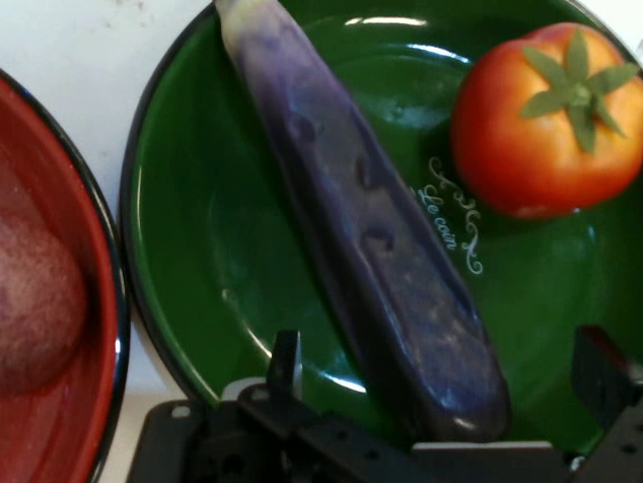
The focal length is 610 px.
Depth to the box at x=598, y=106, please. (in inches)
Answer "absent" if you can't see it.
absent
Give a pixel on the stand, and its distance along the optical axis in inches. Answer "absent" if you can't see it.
absent
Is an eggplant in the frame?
Yes
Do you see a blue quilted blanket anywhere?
No
